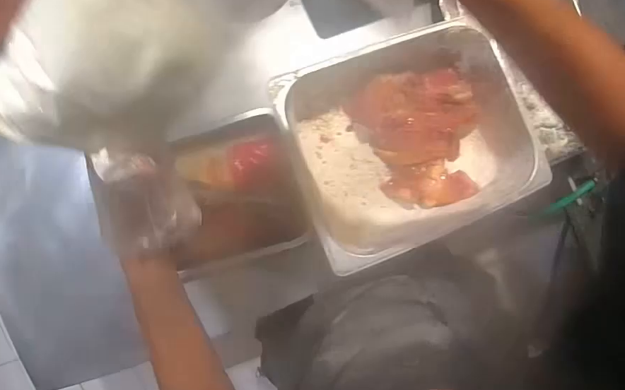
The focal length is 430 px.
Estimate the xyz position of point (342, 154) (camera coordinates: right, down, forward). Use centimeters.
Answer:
(4.7, -6.3, 67.4)

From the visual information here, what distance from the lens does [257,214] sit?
639mm

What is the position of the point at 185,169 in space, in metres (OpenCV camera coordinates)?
(-0.189, -0.034, 0.626)

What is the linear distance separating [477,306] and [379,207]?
0.232 metres

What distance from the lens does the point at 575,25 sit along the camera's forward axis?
201mm

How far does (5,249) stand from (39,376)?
225 millimetres

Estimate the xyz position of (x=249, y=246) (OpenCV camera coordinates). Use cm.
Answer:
(-9.7, 8.0, 66.5)

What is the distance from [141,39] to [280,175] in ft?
1.409

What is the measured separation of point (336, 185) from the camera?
0.669m

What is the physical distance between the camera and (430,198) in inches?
24.26

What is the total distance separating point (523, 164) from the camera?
1.951 feet

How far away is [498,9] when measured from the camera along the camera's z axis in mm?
202

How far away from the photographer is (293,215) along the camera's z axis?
629 mm

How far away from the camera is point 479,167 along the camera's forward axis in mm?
645

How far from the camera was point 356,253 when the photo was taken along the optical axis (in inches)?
21.14
